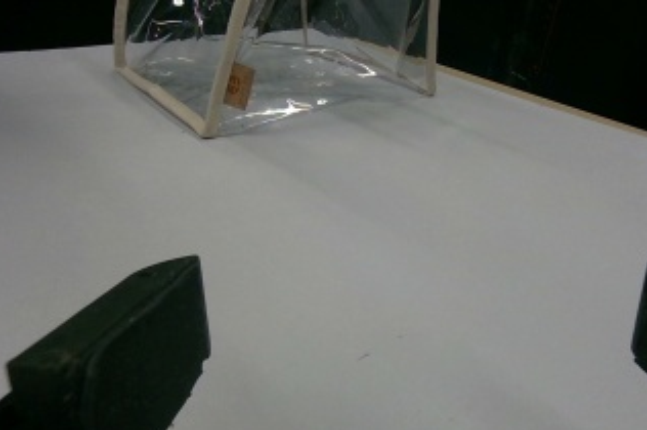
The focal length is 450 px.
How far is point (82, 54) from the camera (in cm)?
49.0
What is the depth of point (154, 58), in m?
0.42
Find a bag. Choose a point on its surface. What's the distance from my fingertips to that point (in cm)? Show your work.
Where the fingertips would meet: pixel (417, 271), depth ~ 11.2 cm
Bag: pixel (297, 46), depth ~ 41.2 cm
Ahead = object depth - fingertip depth = 41.2 - 11.2 = 30.0 cm
Right of the fingertips ~ -8.7 cm
Down from the fingertips ~ -19.1 cm
Straight-line distance = sqrt(ahead**2 + right**2 + down**2) = sqrt(30.0**2 + (-8.7)**2 + (-19.1)**2) = 36.6 cm
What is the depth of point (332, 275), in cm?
22.1
